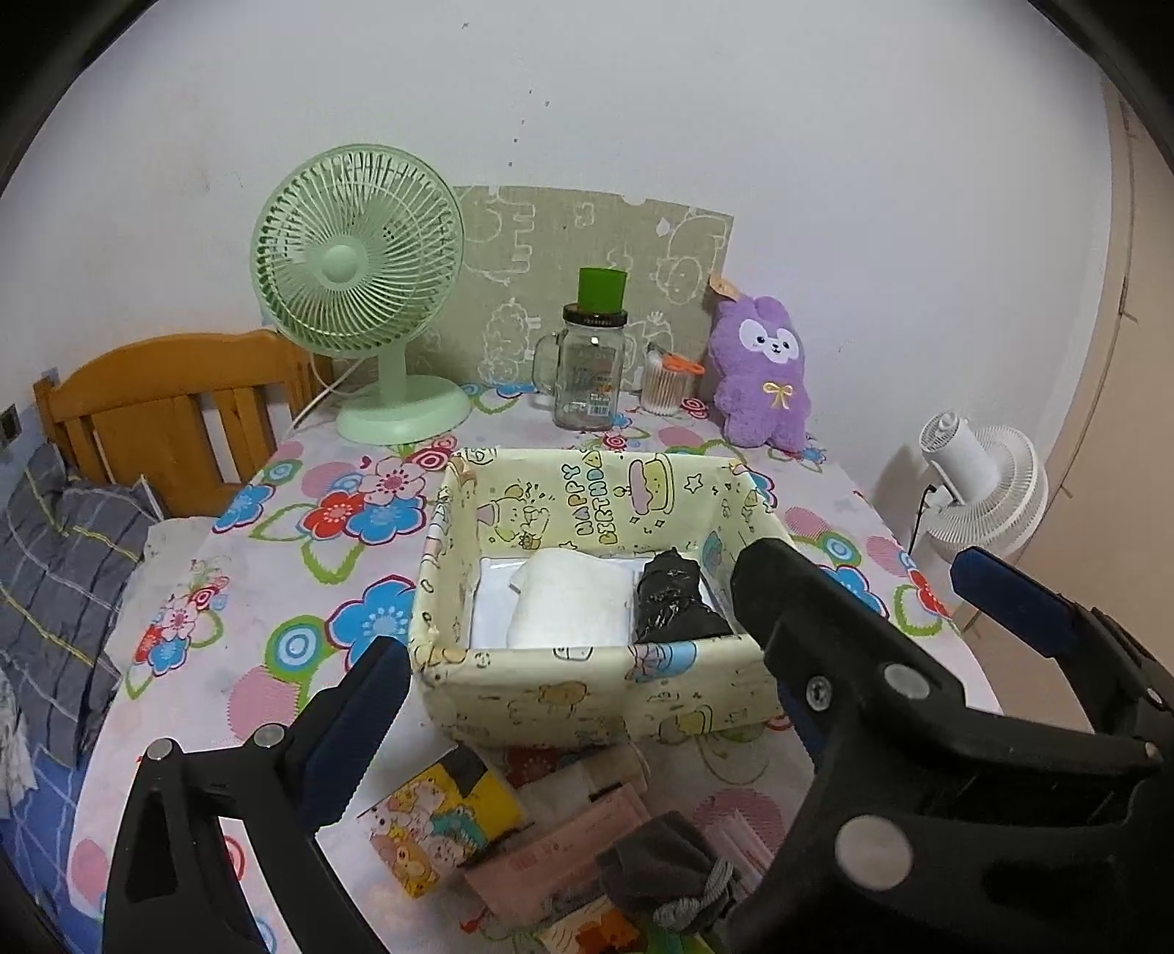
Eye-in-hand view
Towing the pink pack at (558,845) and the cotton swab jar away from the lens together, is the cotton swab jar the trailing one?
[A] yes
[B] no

B

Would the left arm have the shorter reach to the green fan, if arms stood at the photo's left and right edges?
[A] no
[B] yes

B

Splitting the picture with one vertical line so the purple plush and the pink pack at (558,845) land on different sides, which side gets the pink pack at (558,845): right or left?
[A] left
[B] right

A

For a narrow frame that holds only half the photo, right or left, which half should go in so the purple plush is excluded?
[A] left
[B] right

A

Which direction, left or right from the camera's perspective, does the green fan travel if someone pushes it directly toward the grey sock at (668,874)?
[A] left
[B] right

B

